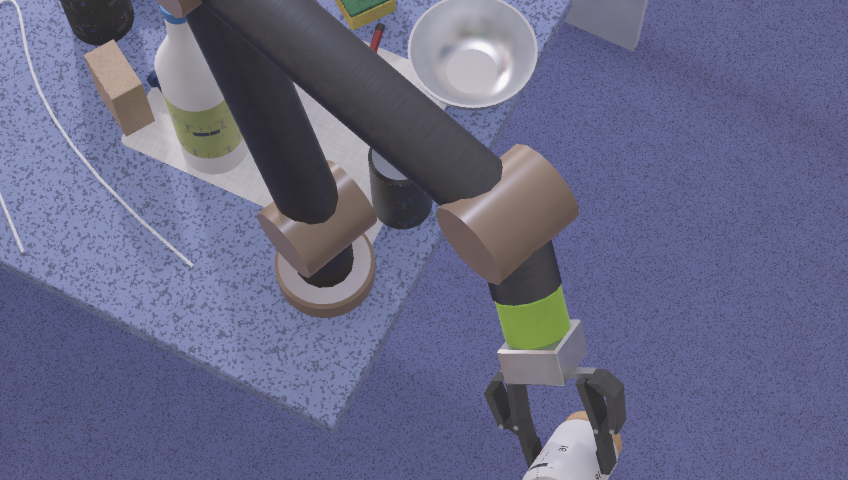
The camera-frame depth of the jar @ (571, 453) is 142 centimeters.
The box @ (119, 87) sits 173 centimeters from the camera.
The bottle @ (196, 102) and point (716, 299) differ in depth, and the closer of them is the bottle @ (196, 102).
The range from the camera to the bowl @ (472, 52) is 184 centimeters.
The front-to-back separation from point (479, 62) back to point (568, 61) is 70 centimeters.
